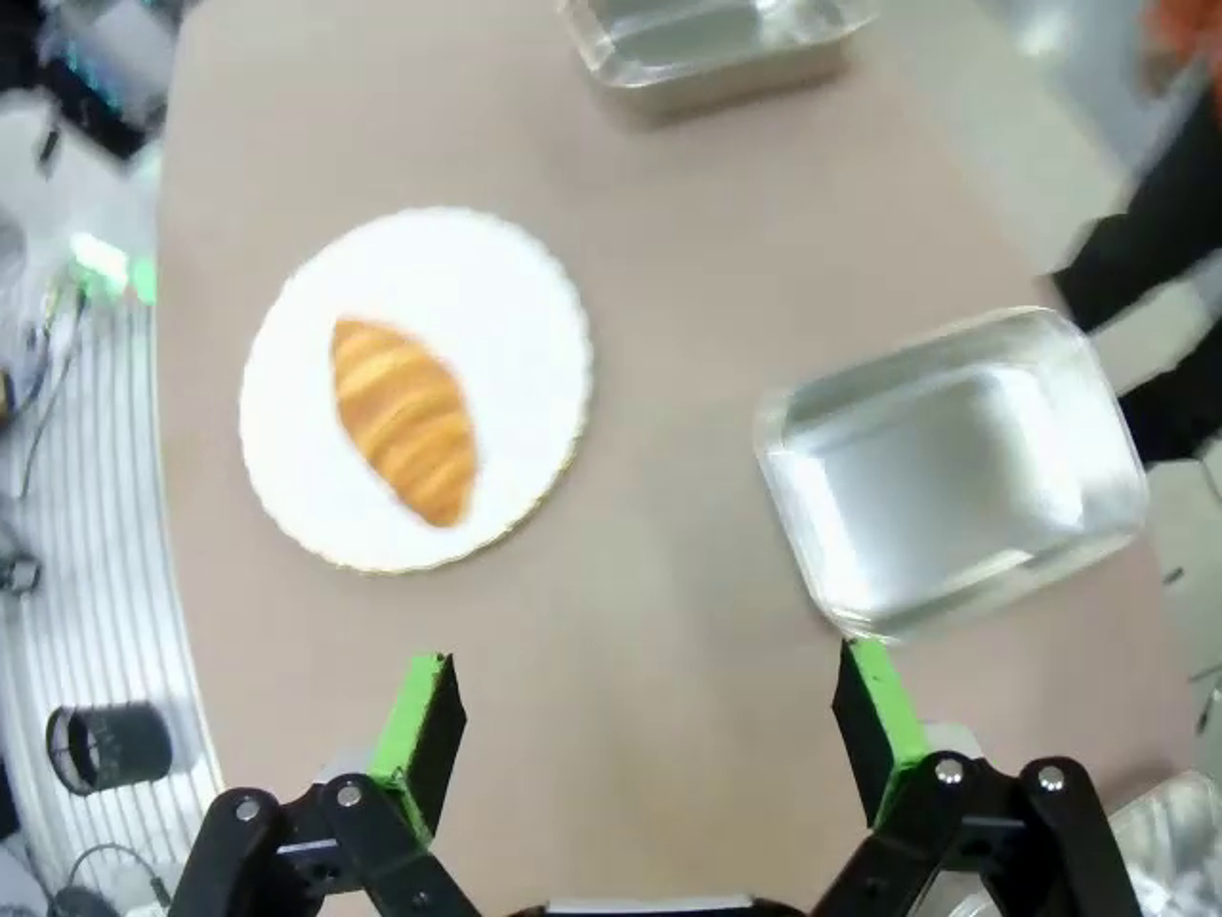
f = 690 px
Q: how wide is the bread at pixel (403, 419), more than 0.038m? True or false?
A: True.
